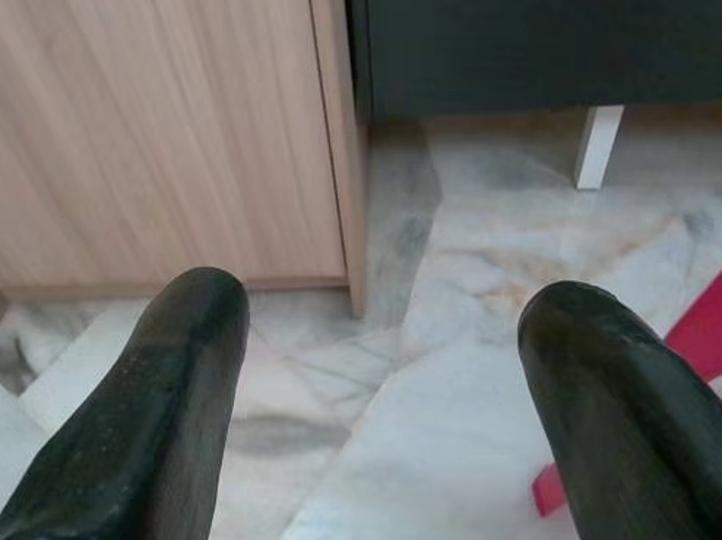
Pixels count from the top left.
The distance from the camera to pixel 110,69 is 56 centimeters.
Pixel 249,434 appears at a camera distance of 73 centimeters.
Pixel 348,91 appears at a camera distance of 68 centimeters.
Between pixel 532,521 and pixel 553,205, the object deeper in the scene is pixel 553,205.
